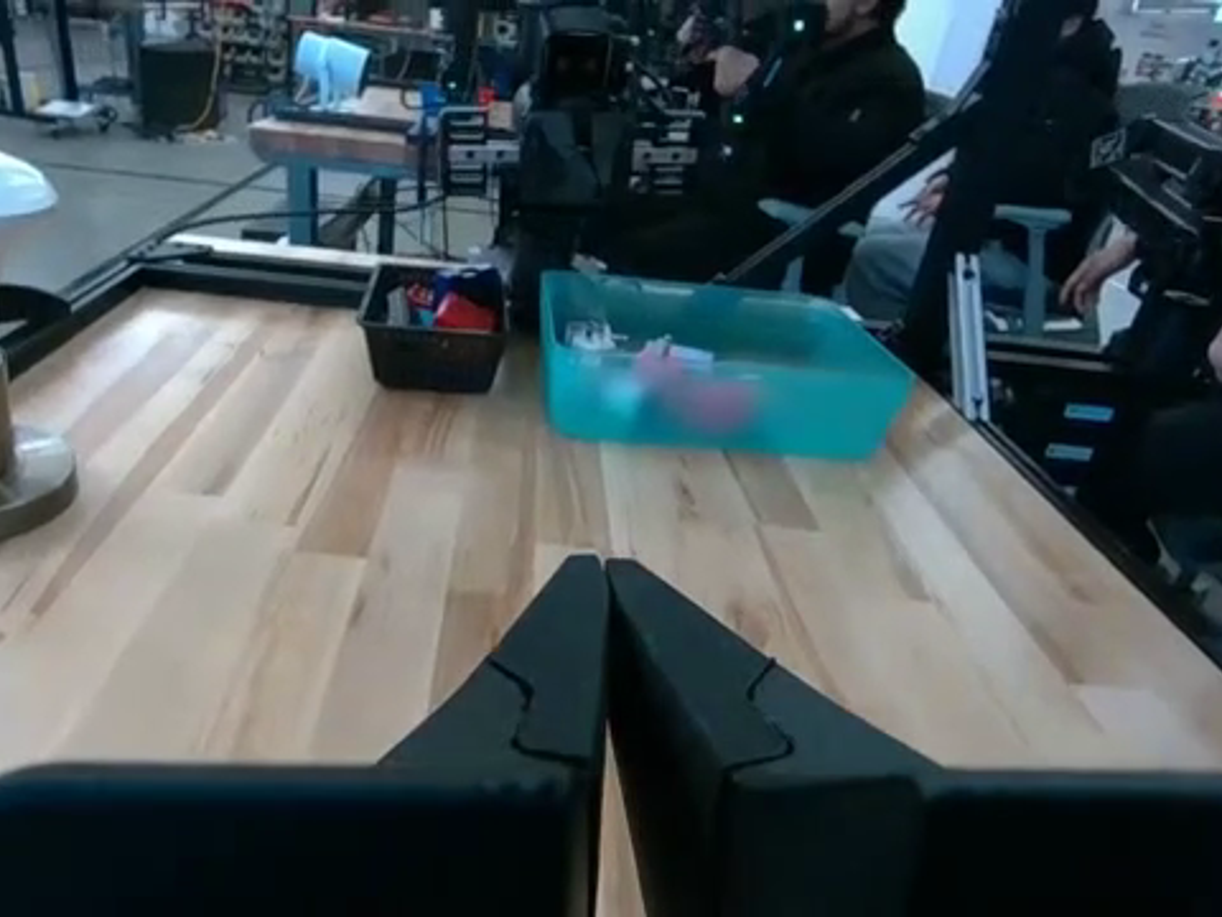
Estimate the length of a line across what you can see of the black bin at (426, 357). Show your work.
True size ~ 10.6 cm
Edge pixels: (359, 324), (506, 335)
Size in the image = sqrt((506 - 359)**2 + (335 - 324)**2) = 147 px
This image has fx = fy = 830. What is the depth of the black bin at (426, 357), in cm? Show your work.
Distance = focal length * true size / size in the image = 830 * 10.6 / 147 = 59.9 cm
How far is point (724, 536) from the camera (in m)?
0.49
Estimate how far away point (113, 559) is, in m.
0.42
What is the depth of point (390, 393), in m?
0.62
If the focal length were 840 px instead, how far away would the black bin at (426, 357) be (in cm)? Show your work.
Distance = focal length * true size / size in the image = 840 * 10.6 / 147 = 60.6 cm
